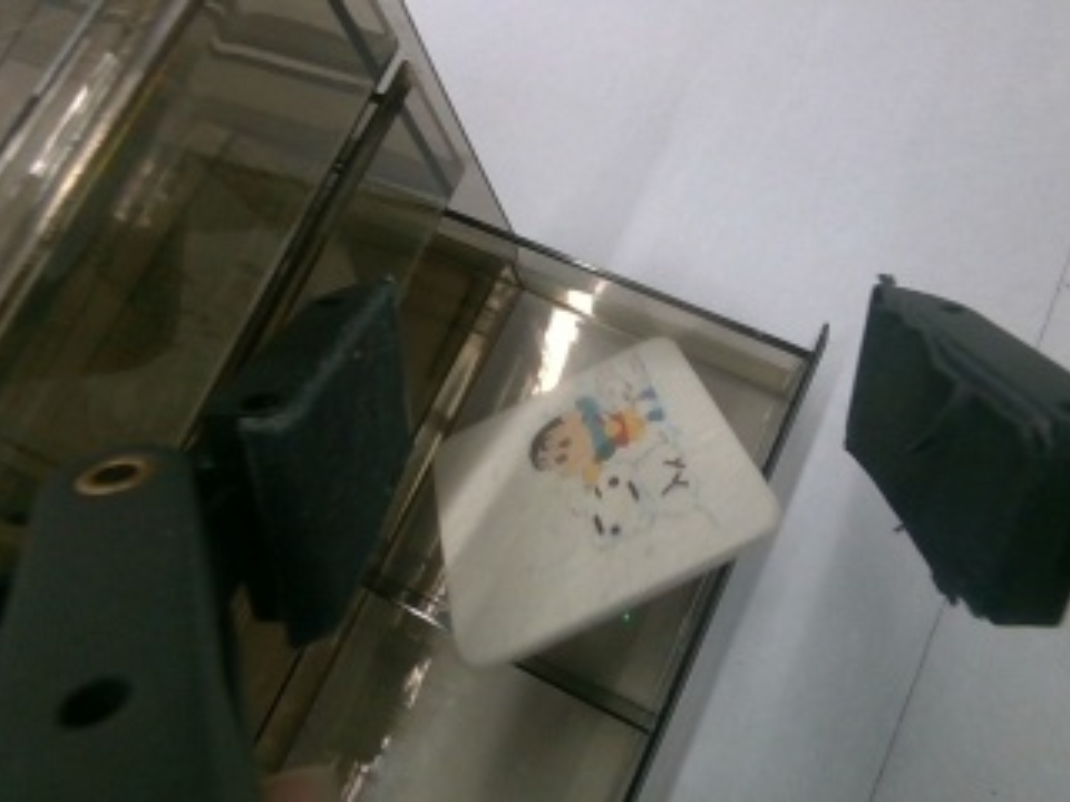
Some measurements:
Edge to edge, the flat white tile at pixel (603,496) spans 62 mm.
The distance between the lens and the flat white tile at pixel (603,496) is 137 mm.
